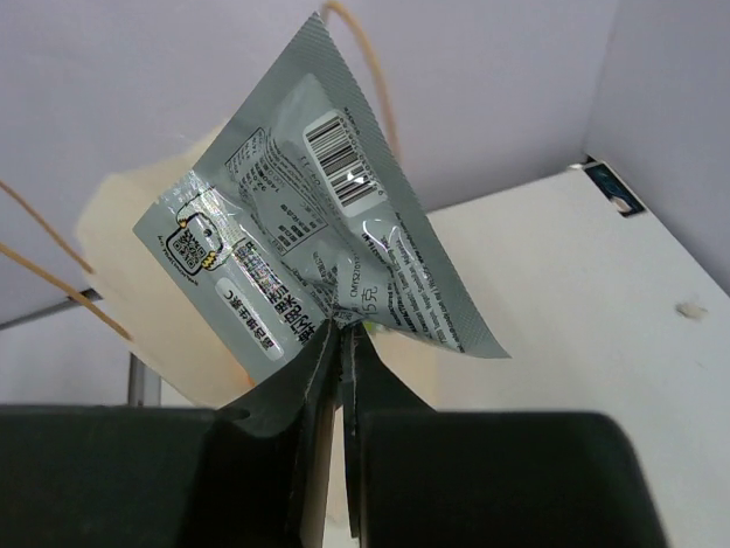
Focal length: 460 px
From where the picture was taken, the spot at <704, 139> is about 51.1 centimeters away.
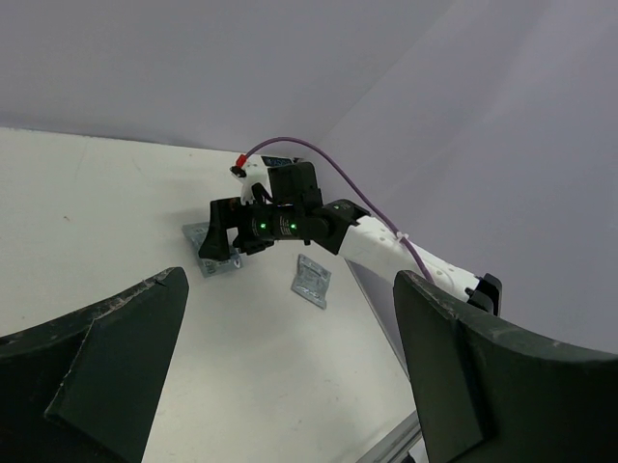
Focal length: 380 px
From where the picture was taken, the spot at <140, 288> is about 11.6 centimeters away.
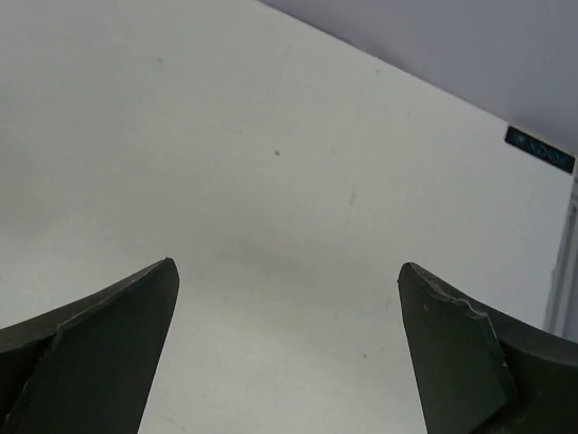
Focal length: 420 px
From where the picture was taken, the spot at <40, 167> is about 49.3 centimeters away.
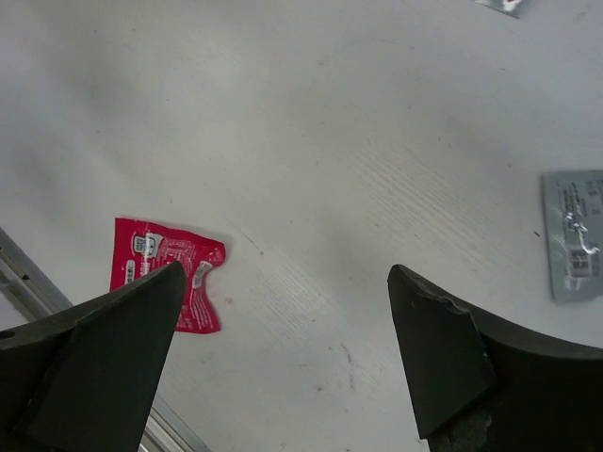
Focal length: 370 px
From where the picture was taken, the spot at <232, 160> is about 30.0 centimeters away.
